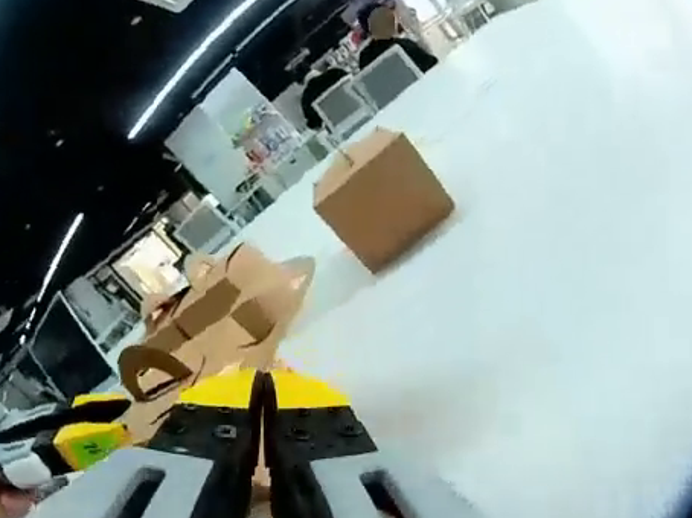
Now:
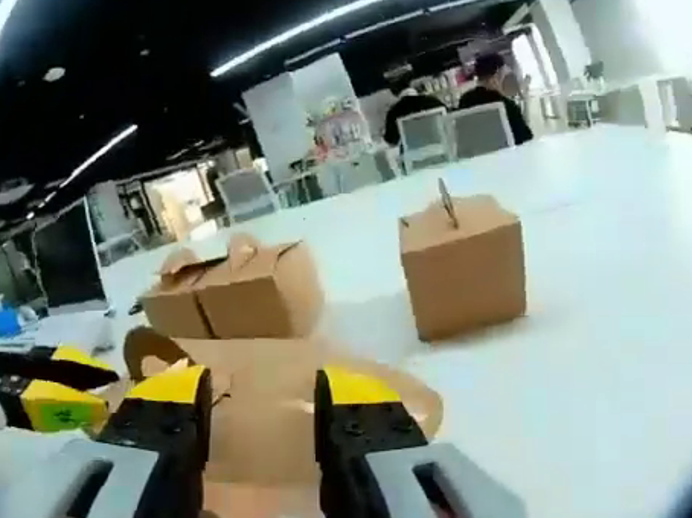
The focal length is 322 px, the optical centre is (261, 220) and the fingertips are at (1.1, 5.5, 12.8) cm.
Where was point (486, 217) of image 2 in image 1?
[374, 144]
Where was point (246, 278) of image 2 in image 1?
[207, 289]
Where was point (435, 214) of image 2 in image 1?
[337, 163]
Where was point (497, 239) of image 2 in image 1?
[391, 159]
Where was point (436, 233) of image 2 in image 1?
[337, 179]
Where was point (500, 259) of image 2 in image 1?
[402, 175]
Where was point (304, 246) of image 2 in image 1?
[248, 242]
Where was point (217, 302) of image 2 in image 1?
[195, 321]
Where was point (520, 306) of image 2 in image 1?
[446, 208]
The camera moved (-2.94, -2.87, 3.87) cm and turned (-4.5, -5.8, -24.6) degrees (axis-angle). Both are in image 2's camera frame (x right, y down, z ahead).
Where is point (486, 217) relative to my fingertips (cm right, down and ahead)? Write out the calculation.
Same point in image 1: (374, 144)
Lens distortion: too large to triangulate
Depth by eye ≈ 20.0 cm
Right of the camera ≈ 17.0 cm
Down from the camera ≈ -0.3 cm
From the fingertips = (right, down, depth) − fingertips = (17.0, -0.3, 20.0) − (1.1, 5.5, 12.8) = (15.9, -5.8, 7.2) cm
Would closing now pinch that exact spot? no
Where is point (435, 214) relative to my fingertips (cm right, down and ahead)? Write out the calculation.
Same point in image 1: (337, 163)
Lens distortion: too large to triangulate
Depth by eye ≈ 24.4 cm
Right of the camera ≈ 14.6 cm
Down from the camera ≈ -0.6 cm
From the fingertips = (right, down, depth) − fingertips = (14.6, -0.6, 24.4) − (1.1, 5.5, 12.8) = (13.5, -6.1, 11.6) cm
Would closing now pinch that exact spot? no
